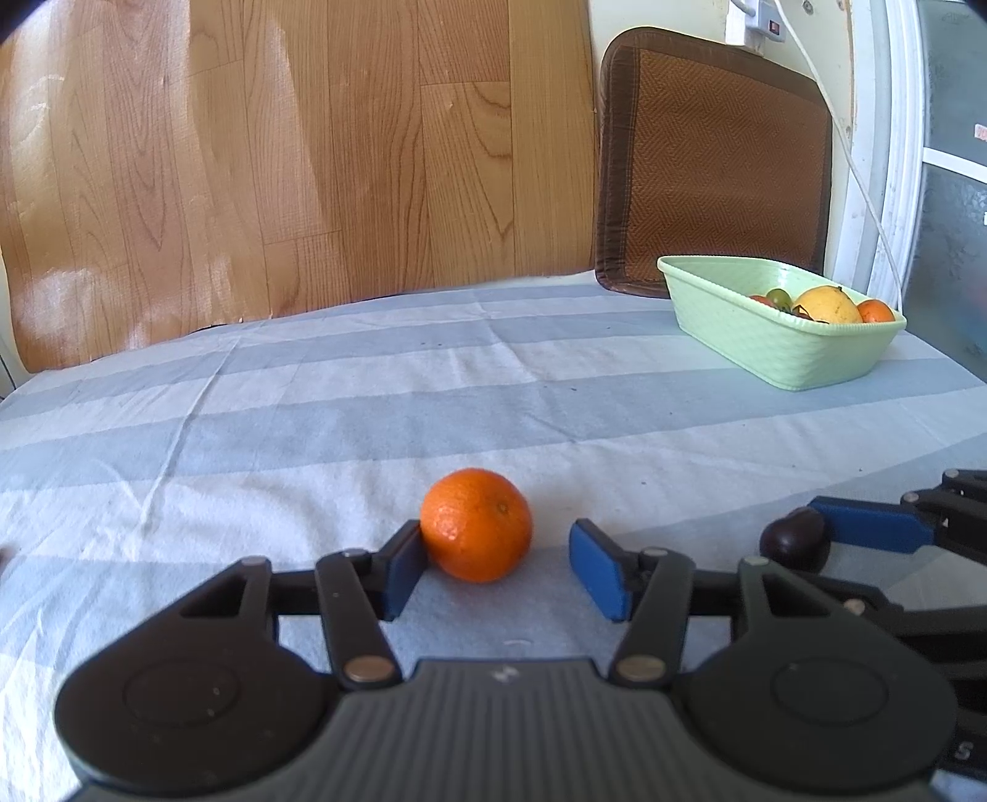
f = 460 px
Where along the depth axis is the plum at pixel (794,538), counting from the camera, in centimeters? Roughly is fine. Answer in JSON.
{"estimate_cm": 13}
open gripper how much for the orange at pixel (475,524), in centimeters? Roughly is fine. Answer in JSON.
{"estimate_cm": 4}
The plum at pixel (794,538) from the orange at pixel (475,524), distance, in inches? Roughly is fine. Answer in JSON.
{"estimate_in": 4}
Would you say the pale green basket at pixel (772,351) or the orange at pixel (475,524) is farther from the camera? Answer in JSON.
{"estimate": "pale green basket"}
